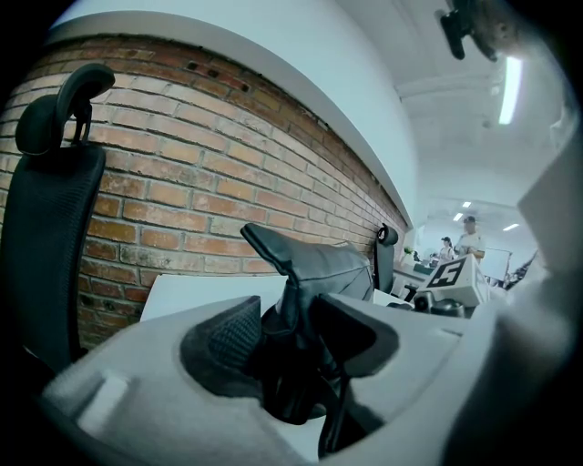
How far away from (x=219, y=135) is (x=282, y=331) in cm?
47.0

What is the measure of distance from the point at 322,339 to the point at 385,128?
3.564 ft

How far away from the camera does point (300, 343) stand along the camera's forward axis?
82 mm

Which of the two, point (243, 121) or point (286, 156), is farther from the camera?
point (286, 156)

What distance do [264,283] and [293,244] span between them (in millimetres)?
400

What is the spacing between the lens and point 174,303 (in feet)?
0.800

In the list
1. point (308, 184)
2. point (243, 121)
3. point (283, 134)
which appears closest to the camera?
point (243, 121)

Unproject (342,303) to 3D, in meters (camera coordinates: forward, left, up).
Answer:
(0.077, -0.032, -0.045)

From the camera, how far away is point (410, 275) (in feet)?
3.566

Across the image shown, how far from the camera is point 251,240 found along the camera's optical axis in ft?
0.336

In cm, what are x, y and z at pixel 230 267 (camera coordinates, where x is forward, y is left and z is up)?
(41.4, 19.8, -11.6)

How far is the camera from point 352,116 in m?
0.440

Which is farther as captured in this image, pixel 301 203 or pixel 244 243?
pixel 301 203

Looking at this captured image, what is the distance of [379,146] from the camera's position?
61.4cm

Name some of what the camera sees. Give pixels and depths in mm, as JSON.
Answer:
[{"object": "bag", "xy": [318, 268], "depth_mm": 116}]

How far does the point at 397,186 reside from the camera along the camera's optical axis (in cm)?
91.6

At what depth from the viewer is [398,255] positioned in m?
2.055

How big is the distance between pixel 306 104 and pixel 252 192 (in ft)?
1.340
